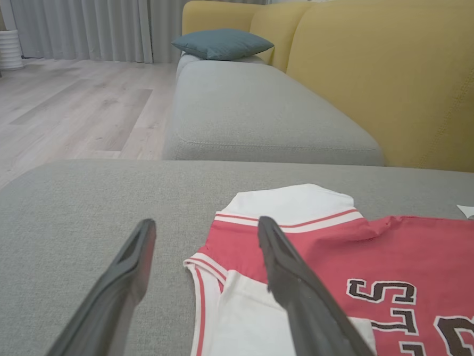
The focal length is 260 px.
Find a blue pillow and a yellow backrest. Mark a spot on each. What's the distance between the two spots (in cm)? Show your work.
Blue pillow: pixel (230, 44), depth ≈ 150.3 cm
Yellow backrest: pixel (426, 65), depth ≈ 57.3 cm
Gap across the image ≈ 71.1 cm
Depth gap = 150.3 − 57.3 = 93.0 cm
Total distance = √(gap across the image² + depth gap²) = √(71.1² + 93.0²) = 117.1 cm
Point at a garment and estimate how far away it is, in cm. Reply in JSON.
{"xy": [433, 276], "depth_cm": 25.1}
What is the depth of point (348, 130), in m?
0.686
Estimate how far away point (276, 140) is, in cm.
62.0
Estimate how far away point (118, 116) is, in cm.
166.1
